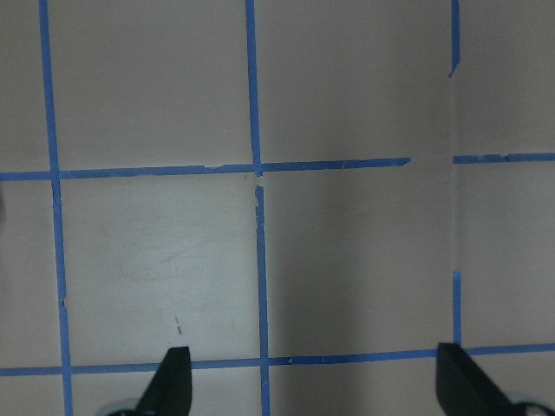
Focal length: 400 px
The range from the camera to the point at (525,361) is 50.8 cm.
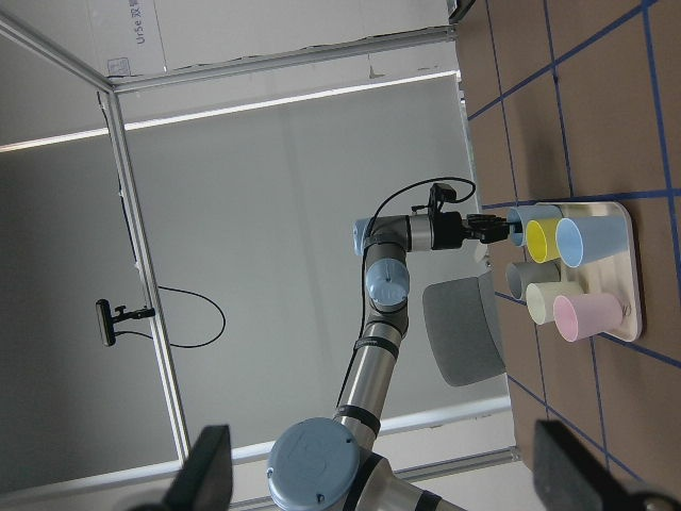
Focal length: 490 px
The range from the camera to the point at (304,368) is 255.3 cm.
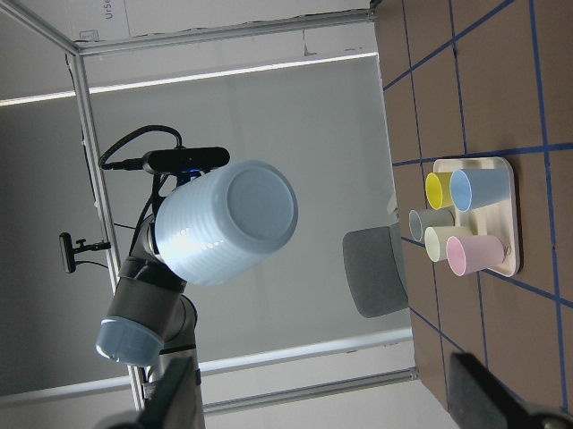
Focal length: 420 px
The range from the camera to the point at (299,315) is 255.6 cm.
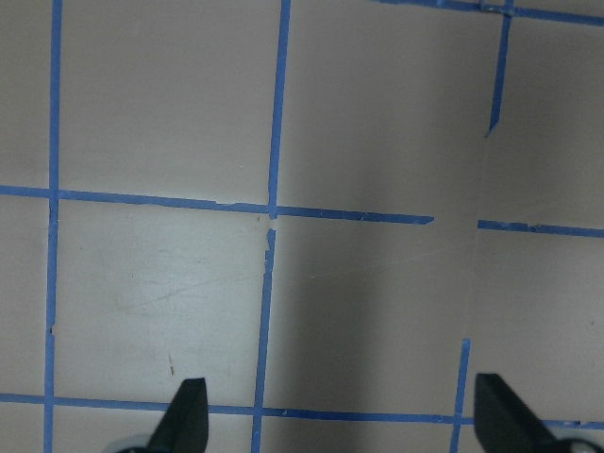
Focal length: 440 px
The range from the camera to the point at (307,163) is 49.0 cm.
